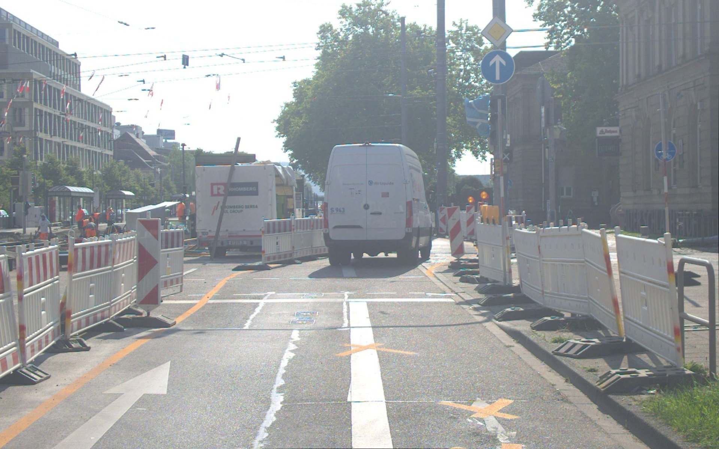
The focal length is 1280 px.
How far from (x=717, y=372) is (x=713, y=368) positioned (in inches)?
18.3

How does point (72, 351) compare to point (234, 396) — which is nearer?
point (234, 396)

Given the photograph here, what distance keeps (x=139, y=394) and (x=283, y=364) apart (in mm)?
2028

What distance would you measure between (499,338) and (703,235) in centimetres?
2828

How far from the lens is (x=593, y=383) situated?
32.7ft

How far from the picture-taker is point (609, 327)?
1333cm

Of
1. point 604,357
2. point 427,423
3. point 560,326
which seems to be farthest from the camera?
point 560,326

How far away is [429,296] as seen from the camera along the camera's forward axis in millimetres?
19098

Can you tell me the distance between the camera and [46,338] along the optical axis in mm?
11132

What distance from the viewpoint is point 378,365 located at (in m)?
11.3

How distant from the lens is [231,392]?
9895 millimetres

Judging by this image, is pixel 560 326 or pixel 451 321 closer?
pixel 560 326

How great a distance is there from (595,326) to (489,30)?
943 cm

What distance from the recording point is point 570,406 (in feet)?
30.8

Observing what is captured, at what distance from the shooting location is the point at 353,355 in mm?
12212

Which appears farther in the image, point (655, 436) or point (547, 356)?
point (547, 356)

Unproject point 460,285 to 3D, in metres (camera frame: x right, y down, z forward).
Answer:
(1.74, 1.09, 21.64)

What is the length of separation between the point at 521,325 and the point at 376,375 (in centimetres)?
386

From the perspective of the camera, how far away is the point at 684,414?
796 cm

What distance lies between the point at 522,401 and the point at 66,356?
4.69 meters

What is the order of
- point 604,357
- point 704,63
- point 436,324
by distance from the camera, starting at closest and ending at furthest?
point 604,357, point 436,324, point 704,63

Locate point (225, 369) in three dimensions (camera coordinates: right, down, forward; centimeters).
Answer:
(-113, 127, 1099)

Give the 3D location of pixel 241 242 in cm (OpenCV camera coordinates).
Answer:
(-301, 59, 3348)
